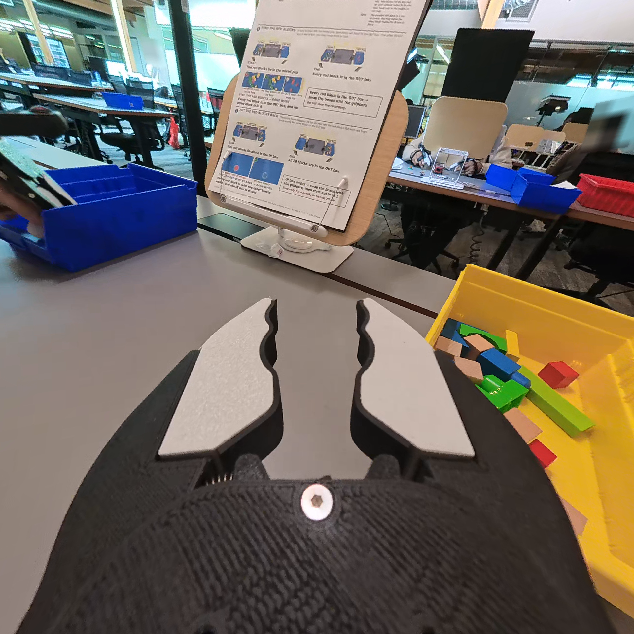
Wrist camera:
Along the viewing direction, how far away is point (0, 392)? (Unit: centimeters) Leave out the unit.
26.2

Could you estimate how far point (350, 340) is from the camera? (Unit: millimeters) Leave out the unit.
384

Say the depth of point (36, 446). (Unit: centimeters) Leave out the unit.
22.8

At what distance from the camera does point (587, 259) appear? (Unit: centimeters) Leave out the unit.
159.7

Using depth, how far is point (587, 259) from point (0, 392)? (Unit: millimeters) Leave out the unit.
2391

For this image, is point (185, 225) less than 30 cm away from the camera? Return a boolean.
false

